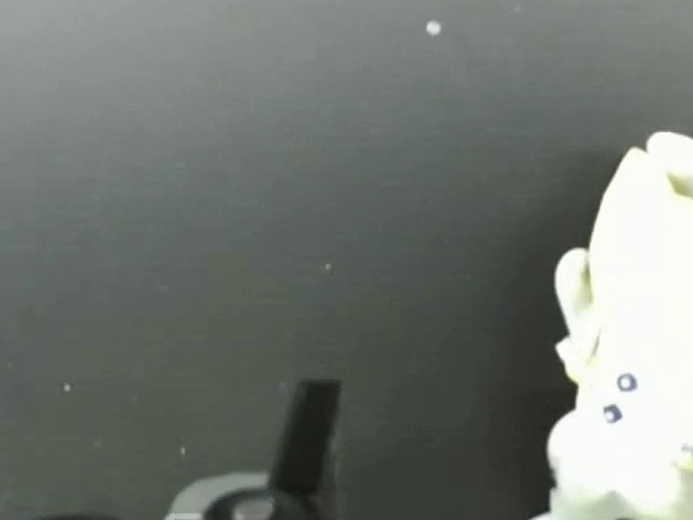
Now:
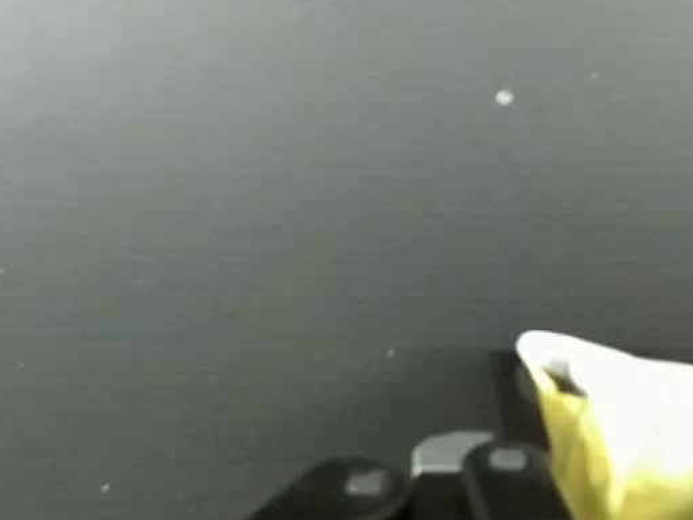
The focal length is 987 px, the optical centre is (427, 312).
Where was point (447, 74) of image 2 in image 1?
[380, 5]
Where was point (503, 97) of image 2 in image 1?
[433, 27]
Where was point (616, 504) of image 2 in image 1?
moved
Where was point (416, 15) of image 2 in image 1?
out of view
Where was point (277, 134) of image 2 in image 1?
[222, 58]
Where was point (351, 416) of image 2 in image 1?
[292, 324]
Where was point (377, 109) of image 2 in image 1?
[315, 37]
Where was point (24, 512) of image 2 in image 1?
out of view
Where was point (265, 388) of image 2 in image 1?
[213, 297]
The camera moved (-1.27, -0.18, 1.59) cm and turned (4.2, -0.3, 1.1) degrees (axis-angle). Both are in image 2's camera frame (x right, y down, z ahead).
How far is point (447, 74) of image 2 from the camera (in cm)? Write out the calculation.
In image 1: (380, 5)
Lens distortion: small
Corrected for the turn = (380, 5) rotated by (-4.2, 0.3, -1.1) degrees = (381, 84)
Parallax in x = 381 - 447 = -66 px
Pixels from centre = 381 - 427 = -46 px
Depth = (focal length × move right - pixels from centre × move ahead) / parallax = (987 × (-1.27) - (-46) × 1.59) / (-66) = (-1253.49 - (-73.14)) / (-66) = -1180.35 / (-66) = 17.9 cm
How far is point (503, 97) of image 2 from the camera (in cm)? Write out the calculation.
In image 1: (433, 27)
Lens distortion: small
Corrected for the turn = (433, 27) rotated by (-4.2, 0.3, -1.1) degrees = (433, 104)
Parallax in x = 433 - 503 = -70 px
Pixels from centre = 433 - 427 = 6 px
Depth = (focal length × move right - pixels from centre × move ahead) / parallax = (987 × (-1.27) - 6 × 1.59) / (-70) = (-1253.49 - 9.54) / (-70) = -1263.03 / (-70) = 18.0 cm
